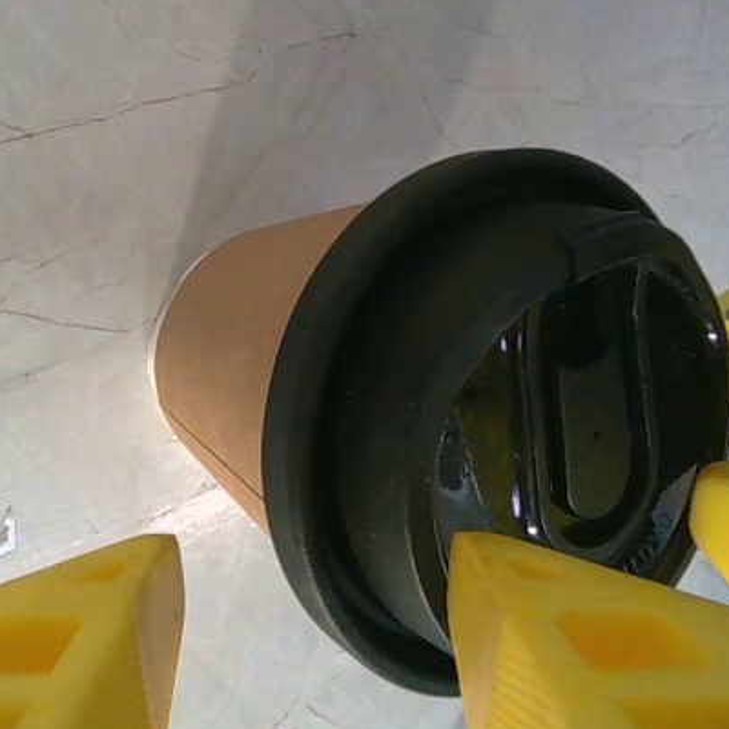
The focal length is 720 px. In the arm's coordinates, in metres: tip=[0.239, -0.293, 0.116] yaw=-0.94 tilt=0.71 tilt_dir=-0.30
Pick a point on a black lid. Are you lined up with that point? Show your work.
Black lid: at (513, 277)
Where the gripper would land if lowered vertically: (306, 569)
Gap right in the picture ≈ 0.021 m
Gap up in the picture ≈ 0.038 m
Picture right, in the arm's axes = (cos(yaw), sin(yaw)) = (cos(-0.94), sin(-0.94)) = (0.590, -0.808)
Picture up, in the arm's axes = (-sin(yaw), cos(yaw)) = (0.808, 0.590)
Move = gap right * picture right + gap up * picture up = 0.021 * (0.590, -0.808) + 0.038 * (0.808, 0.590) = (0.043, 0.005) m
Goal = tip + move = (0.239, -0.293) + (0.043, 0.005) = (0.282, -0.288) m
Length of the move = sqrt(0.043^2 + 0.005^2) = 0.043 m
Lined up (within 0.02 m)? 0.043 >= 0.02, so no
